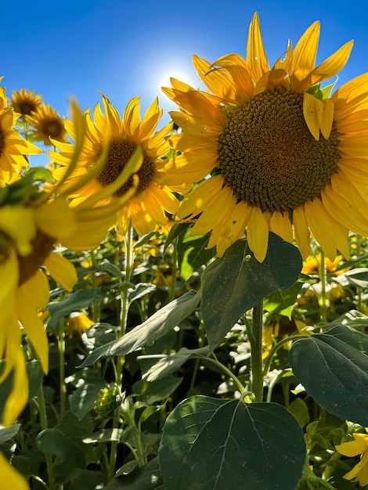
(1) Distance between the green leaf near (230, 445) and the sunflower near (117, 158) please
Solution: 0.519m
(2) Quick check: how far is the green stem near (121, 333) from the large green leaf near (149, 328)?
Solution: 0.308m
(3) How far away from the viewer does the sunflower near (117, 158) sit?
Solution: 1.021m
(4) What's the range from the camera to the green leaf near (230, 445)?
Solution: 0.625m
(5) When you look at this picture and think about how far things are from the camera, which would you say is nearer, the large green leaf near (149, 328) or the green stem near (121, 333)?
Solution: the large green leaf
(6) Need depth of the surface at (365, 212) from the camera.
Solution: 0.735m
